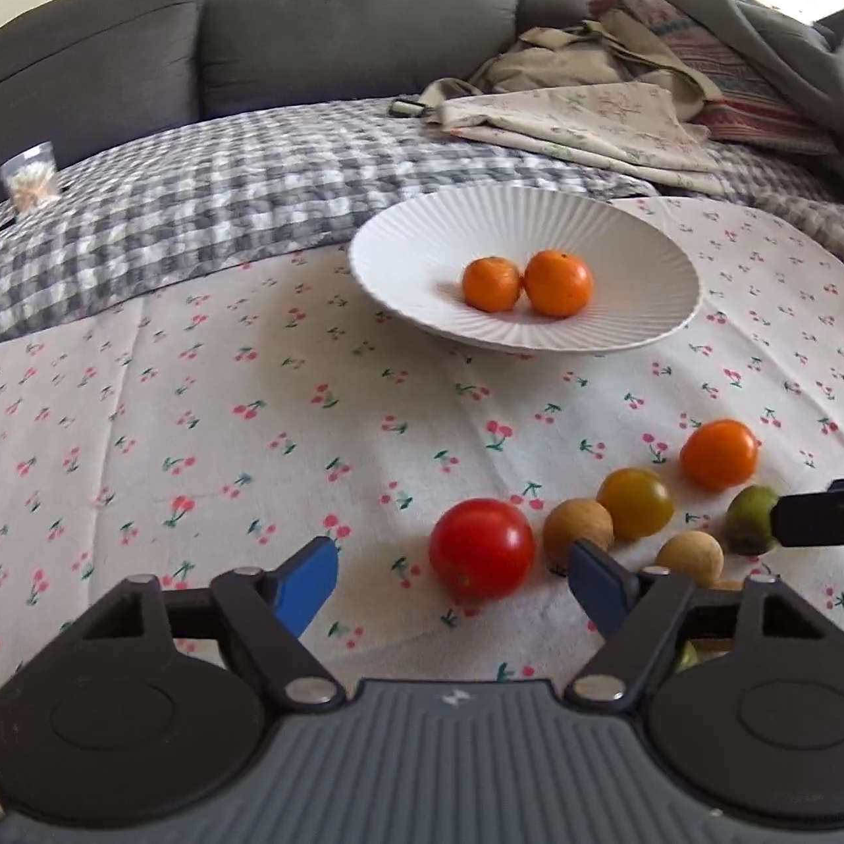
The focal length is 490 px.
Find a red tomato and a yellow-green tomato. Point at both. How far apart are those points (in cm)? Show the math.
Red tomato: at (482, 548), depth ~ 15.8 cm
Yellow-green tomato: at (634, 494), depth ~ 18.0 cm
Difference in the image plane ~ 6.2 cm
Depth difference = 18.0 - 15.8 = 2.2 cm
Total distance = sqrt(difference in the image plane**2 + depth difference**2) = sqrt(6.2**2 + 2.2**2) = 6.6 cm
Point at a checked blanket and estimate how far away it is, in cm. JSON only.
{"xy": [231, 180], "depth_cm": 33.9}
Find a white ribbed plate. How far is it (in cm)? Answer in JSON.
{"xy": [659, 265], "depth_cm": 28.8}
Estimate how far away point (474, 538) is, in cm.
15.9
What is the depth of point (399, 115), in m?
0.530
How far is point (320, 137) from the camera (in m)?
0.407
